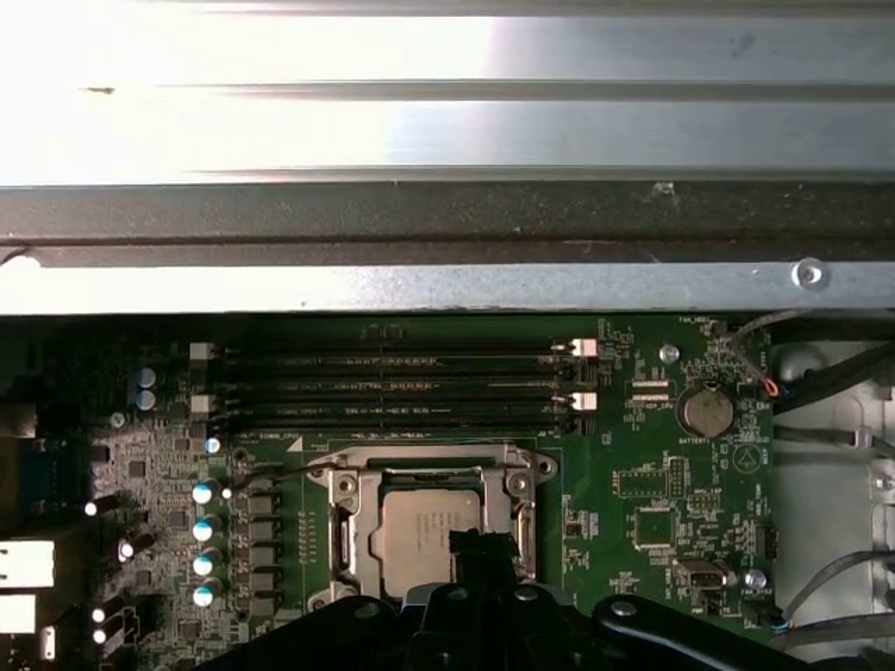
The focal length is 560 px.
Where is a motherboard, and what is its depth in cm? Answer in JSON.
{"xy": [287, 464], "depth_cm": 22.7}
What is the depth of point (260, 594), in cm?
22.2
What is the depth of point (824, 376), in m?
0.238
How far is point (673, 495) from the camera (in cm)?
22.8
